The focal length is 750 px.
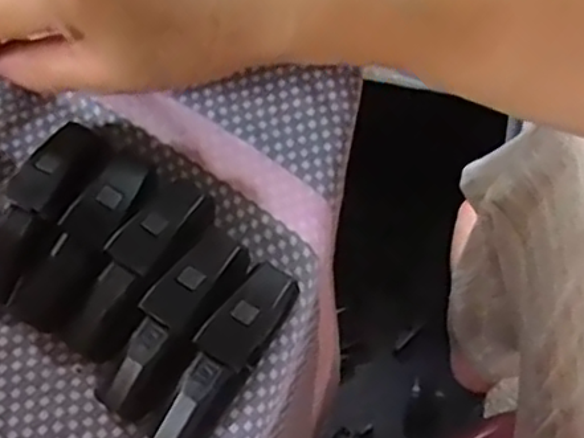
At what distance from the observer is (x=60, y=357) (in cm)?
26.7

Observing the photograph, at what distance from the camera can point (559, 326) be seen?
42.1 centimetres

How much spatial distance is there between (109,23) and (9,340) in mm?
118

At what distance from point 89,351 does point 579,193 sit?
26.4 cm

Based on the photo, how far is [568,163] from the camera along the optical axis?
404 millimetres

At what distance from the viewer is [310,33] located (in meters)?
0.277

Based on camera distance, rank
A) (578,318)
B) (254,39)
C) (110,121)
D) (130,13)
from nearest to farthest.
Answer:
1. (130,13)
2. (254,39)
3. (110,121)
4. (578,318)

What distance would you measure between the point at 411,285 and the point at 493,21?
81.6 cm

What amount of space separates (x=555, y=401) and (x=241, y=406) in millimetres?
243

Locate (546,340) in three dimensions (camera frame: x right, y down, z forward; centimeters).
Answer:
(14.6, 7.1, 43.2)

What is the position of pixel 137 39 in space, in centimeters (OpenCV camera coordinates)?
(-5.1, -5.9, 25.2)

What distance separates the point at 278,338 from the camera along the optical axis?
0.888 feet

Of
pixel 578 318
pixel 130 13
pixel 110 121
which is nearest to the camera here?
pixel 130 13

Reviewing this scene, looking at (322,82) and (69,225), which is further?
(322,82)

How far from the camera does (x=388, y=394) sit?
1031 millimetres

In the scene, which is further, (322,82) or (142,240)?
(322,82)

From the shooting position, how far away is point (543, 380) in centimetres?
44.1

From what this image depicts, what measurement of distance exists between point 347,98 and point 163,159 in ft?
0.257

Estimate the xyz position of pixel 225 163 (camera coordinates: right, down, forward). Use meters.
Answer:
(-0.026, -0.021, 0.295)

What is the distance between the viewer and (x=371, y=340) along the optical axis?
104.7cm

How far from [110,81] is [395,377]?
0.835 m

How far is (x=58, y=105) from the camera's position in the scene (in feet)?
1.000

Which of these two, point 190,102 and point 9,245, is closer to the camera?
point 9,245
